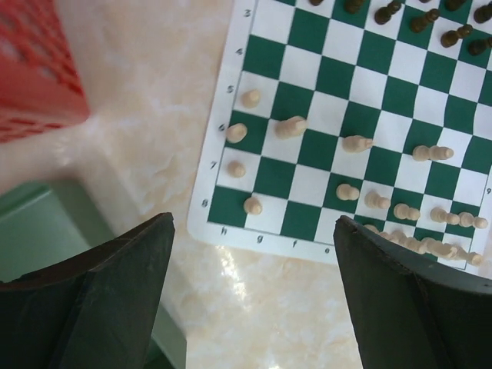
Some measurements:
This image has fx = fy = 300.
To centre the smooth cream-white pawn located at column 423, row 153 in the frame, would a right or left pan of the camera help? Format: JSON
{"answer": "right"}

Seen from the wrist camera, if a straight sideways move brings the gripper against the smooth cream-white pawn, which side of the smooth cream-white pawn, right or left, stays untouched? Format: JSON
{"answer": "right"}

